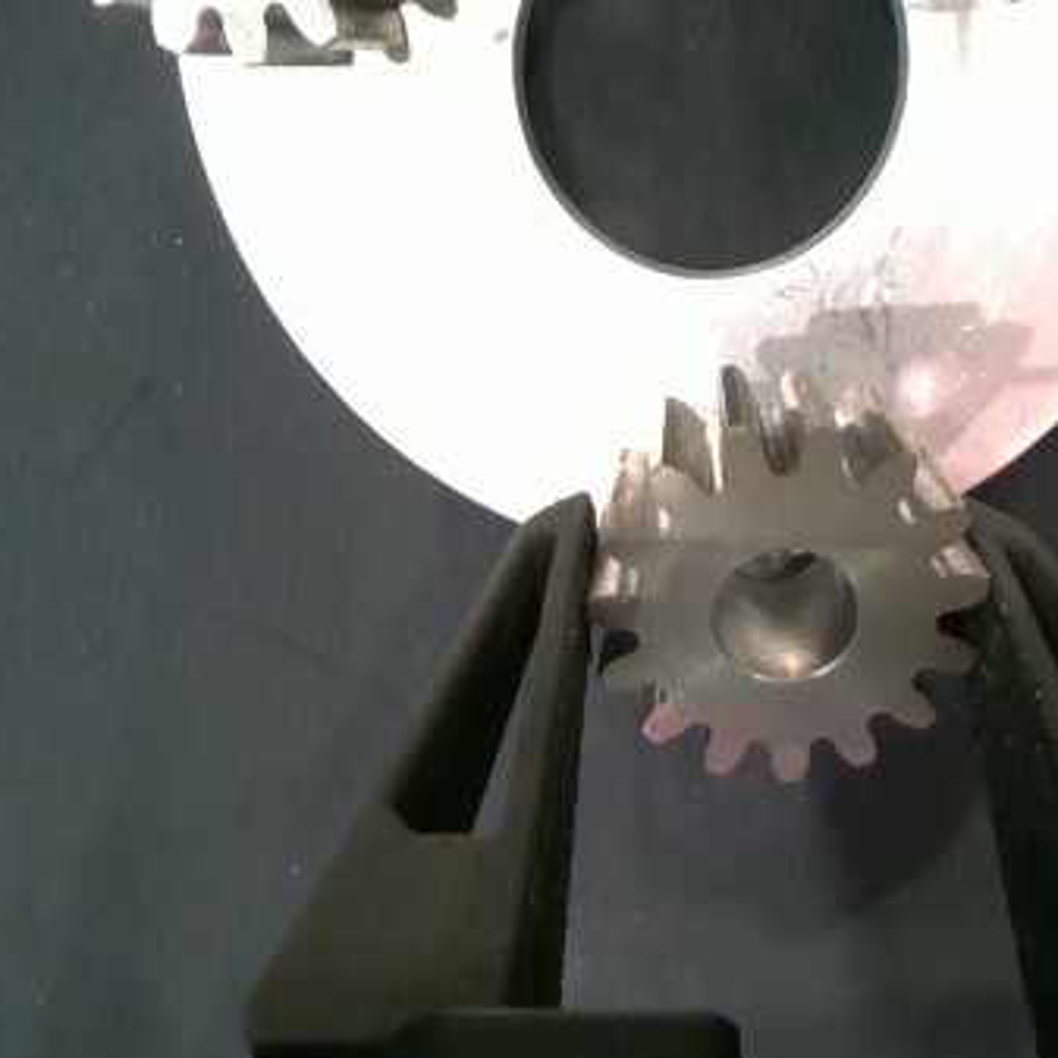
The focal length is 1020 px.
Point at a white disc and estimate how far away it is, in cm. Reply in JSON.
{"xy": [500, 340], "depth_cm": 15.3}
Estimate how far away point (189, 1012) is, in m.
0.22
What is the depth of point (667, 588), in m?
0.10
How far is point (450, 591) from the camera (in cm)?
17.8
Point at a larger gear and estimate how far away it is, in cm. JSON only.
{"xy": [814, 642], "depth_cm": 11.3}
